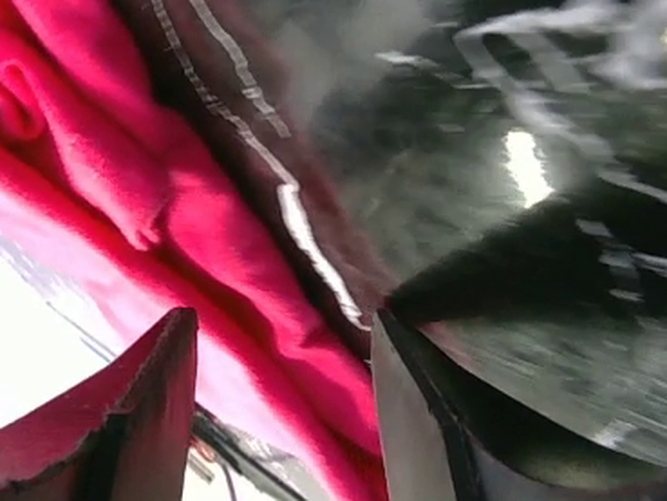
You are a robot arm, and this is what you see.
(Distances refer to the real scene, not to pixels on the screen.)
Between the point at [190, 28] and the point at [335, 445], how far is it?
My estimate is 12.9 cm.

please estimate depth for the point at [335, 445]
Maybe 20.1 cm.

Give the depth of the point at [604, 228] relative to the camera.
About 8.5 cm from the camera.

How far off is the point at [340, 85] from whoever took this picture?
It's 9.8 cm away.

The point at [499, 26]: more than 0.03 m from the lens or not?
yes

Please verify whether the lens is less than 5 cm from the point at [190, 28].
no

